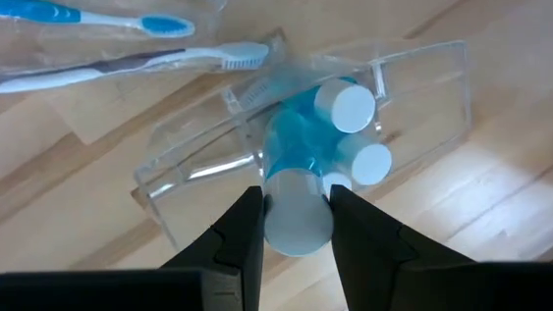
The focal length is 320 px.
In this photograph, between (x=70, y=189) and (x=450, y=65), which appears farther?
(x=450, y=65)

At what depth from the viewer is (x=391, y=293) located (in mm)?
64

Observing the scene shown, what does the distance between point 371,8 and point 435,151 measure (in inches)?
5.58

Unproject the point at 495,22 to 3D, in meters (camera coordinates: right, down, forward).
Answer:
(0.178, -0.109, 0.257)

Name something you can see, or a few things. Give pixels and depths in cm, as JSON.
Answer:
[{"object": "white-capped blue tube", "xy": [297, 215], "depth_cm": 9.6}]

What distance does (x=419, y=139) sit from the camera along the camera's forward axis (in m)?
0.281

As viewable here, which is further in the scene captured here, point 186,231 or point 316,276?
point 316,276

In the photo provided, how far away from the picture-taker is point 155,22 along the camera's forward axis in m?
0.195

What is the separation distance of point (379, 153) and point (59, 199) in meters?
0.219

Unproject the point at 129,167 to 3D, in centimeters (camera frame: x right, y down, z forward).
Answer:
(-10.6, 0.8, 22.7)

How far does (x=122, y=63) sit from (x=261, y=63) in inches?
3.57

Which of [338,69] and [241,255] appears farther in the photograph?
[338,69]

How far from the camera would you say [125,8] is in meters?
0.189

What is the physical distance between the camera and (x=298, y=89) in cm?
21.3

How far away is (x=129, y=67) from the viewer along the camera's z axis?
20.0 centimetres

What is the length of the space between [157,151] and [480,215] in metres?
0.323

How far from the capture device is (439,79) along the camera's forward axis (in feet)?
0.867

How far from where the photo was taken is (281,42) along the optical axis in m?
0.221
